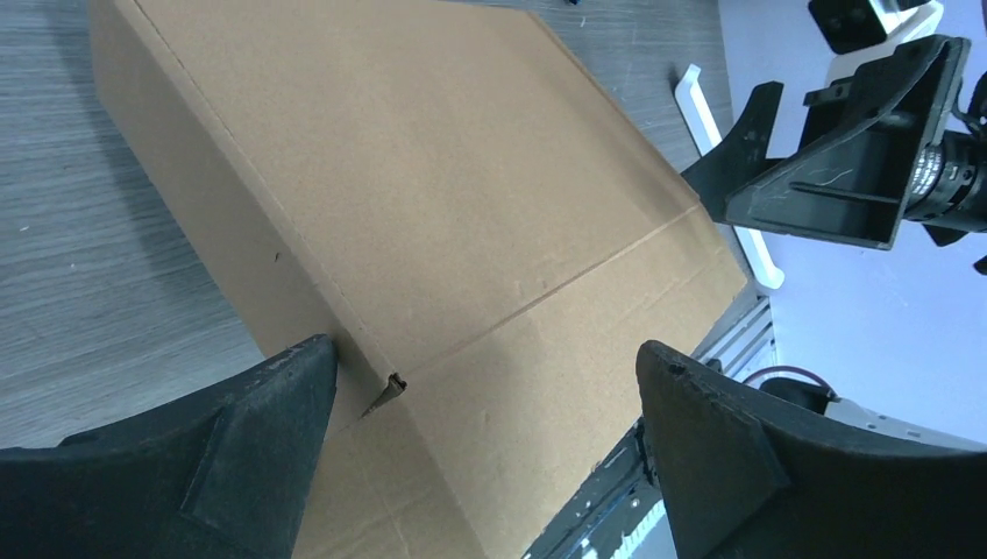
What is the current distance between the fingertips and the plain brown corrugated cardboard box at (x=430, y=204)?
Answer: The Euclidean distance from the gripper fingertips to the plain brown corrugated cardboard box at (x=430, y=204) is 2.5 in.
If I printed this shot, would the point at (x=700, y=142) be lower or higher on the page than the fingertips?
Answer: The point at (x=700, y=142) is higher in the shot.
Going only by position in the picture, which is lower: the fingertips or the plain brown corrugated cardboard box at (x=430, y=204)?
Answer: The fingertips are lower in the picture.
